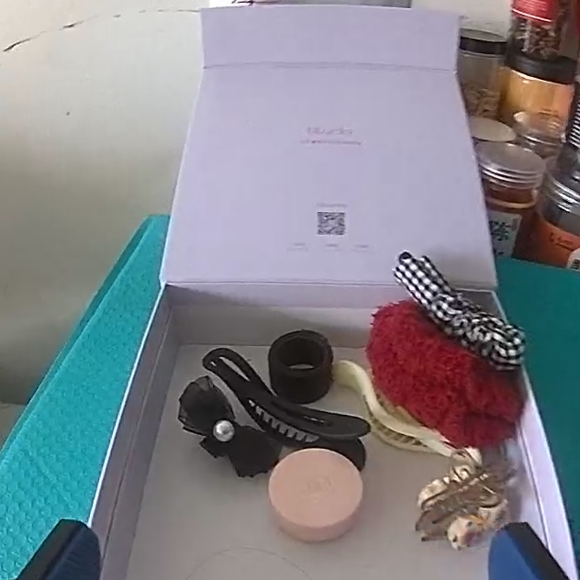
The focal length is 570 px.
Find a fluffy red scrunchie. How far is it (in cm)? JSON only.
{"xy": [423, 372], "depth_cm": 30.7}
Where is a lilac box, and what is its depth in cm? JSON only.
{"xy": [327, 156], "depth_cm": 40.5}
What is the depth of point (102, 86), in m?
0.525
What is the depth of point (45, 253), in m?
0.672
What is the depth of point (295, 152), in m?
0.408
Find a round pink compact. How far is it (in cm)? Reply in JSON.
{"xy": [316, 492], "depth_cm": 29.8}
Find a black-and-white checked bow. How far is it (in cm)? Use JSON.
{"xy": [464, 322], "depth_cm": 32.0}
